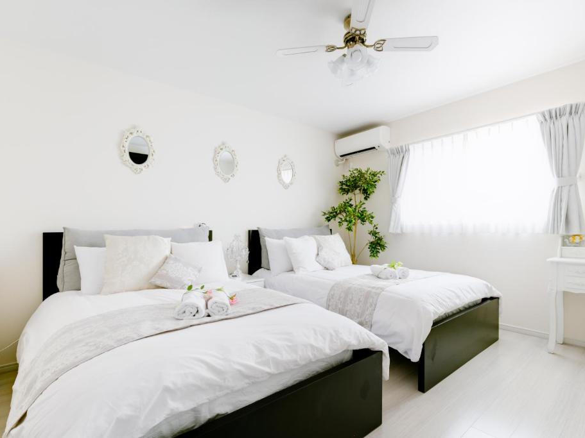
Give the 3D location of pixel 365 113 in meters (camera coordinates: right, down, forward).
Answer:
(0.97, -1.40, 3.87)

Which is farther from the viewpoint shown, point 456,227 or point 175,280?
point 456,227

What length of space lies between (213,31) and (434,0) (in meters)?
1.54

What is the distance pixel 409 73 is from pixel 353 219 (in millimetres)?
1926

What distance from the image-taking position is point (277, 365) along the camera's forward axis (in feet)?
3.85

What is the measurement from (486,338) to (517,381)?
52 cm

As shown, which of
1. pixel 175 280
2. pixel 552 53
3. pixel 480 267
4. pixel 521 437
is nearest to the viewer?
pixel 521 437

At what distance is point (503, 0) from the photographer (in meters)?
1.94

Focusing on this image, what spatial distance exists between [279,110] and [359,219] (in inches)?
73.9

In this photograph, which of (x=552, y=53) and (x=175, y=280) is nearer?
(x=175, y=280)

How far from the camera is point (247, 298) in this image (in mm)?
1841

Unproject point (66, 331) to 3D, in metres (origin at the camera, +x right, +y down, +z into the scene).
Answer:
(-1.03, 0.52, 1.30)

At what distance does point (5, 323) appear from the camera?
219cm

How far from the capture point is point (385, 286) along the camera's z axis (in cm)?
234

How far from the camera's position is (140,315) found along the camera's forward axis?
1.43 meters

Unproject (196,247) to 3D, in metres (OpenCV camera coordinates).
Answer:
(-0.83, 0.24, 2.46)

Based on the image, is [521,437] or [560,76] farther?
[560,76]

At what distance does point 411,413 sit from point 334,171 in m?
3.52

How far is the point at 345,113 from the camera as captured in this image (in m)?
3.83

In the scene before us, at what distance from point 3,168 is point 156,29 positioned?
1.58 m

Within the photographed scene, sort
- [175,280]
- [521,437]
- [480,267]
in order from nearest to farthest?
[521,437]
[175,280]
[480,267]

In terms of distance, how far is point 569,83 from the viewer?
9.08 ft

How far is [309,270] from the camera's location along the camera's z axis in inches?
123
